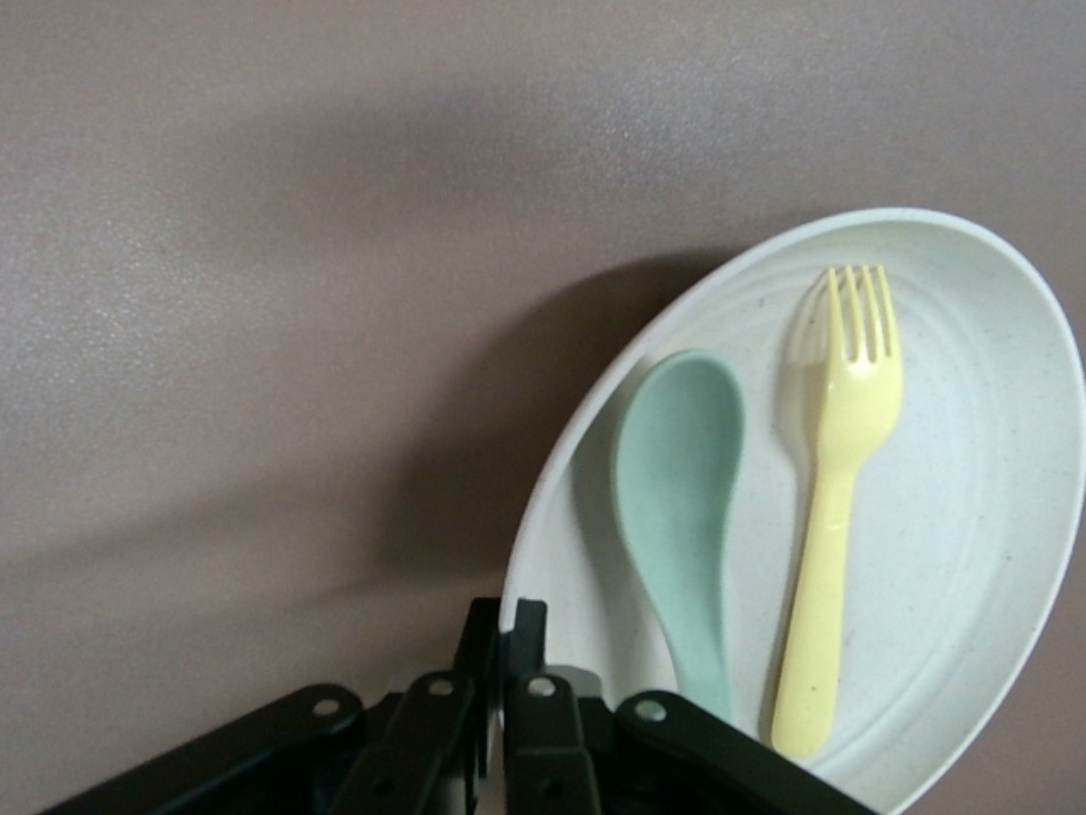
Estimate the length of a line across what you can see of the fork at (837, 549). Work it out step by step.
Actual span ≈ 15.6 cm
Edges: (813, 753), (871, 267)
Span in pixels = sqrt((871 - 813)^2 + (753 - 267)^2) = 489 px
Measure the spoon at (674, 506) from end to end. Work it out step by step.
Actual span ≈ 7.6 cm
Edges: (668, 646), (682, 351)
Span in pixels = sqrt((682 - 668)^2 + (646 - 351)^2) = 295 px
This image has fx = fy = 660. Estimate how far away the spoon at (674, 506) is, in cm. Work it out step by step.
Depth = focal length * actual span / span in pixels = 660 * 7.6 / 295 = 17.0 cm
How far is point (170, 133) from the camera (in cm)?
14.1
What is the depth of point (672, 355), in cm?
16.2
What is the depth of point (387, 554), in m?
0.178
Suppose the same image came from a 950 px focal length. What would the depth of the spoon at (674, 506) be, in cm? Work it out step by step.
Depth = focal length * actual span / span in pixels = 950 * 7.6 / 295 = 24.5 cm
